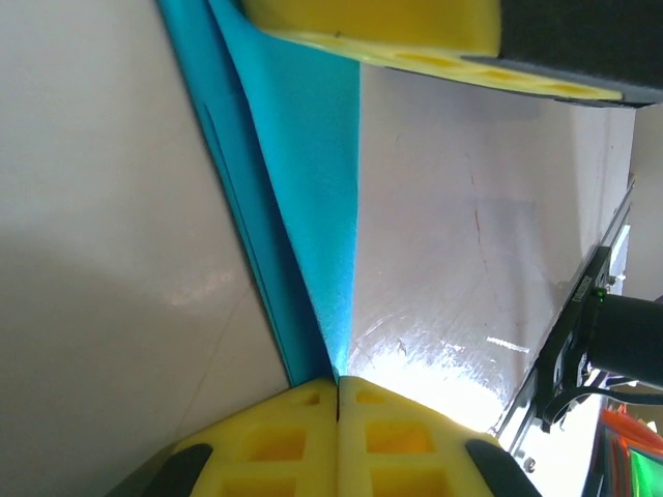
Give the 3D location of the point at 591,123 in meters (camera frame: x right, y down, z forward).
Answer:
(0.183, -0.088, 0.285)

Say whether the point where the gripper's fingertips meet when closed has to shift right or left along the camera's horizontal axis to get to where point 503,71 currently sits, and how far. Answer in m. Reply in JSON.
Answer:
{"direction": "right", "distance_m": 0.020}

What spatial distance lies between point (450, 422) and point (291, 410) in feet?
0.09

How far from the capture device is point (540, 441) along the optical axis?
0.30 meters

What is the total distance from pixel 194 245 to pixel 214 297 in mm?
10

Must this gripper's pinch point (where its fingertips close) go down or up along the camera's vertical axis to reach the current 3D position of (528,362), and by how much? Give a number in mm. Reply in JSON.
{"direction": "down", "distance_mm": 35}

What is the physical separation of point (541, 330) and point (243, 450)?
24.3 centimetres

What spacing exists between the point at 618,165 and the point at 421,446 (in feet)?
1.52

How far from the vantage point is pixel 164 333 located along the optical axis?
6.4 cm

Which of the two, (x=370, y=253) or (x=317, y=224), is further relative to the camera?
(x=370, y=253)

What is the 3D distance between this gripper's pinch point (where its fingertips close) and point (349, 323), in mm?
17

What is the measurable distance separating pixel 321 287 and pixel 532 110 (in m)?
0.15

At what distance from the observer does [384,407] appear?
0.08 m

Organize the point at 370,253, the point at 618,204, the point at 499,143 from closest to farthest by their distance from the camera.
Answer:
the point at 370,253 → the point at 499,143 → the point at 618,204

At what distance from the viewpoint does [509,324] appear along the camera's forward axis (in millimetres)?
203

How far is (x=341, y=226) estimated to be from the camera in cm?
8.8

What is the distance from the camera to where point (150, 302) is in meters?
0.06

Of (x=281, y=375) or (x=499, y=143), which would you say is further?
(x=499, y=143)

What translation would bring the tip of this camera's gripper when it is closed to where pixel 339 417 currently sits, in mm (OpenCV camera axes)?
(0, -5, -22)

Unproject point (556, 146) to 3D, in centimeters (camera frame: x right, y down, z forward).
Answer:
(12.5, -5.7, 22.5)

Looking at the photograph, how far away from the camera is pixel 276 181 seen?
0.07 meters

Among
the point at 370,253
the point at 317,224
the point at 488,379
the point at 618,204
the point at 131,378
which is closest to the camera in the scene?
the point at 131,378

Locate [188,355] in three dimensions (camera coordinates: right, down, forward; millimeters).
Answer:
(-24, 18, 68)

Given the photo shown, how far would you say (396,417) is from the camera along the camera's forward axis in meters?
0.07

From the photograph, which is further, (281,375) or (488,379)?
(488,379)

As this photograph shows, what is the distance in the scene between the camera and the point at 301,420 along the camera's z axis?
71 millimetres
